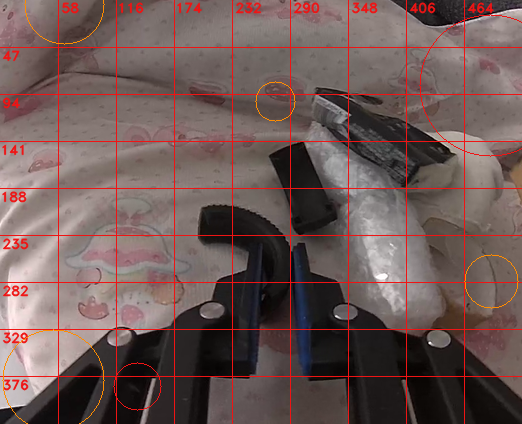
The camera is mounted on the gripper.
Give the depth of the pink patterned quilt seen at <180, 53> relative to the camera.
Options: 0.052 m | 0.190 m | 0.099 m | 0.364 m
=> 0.190 m
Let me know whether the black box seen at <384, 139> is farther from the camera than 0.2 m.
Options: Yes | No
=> No
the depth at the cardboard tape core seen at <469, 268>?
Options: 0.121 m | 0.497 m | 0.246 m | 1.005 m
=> 0.121 m
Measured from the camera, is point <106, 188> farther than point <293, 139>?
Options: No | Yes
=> No
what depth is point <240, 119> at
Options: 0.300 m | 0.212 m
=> 0.212 m
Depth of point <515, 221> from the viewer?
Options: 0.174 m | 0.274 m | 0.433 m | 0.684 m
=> 0.174 m
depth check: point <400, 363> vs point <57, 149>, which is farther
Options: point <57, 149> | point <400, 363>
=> point <57, 149>
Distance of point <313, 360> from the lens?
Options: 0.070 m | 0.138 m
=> 0.070 m
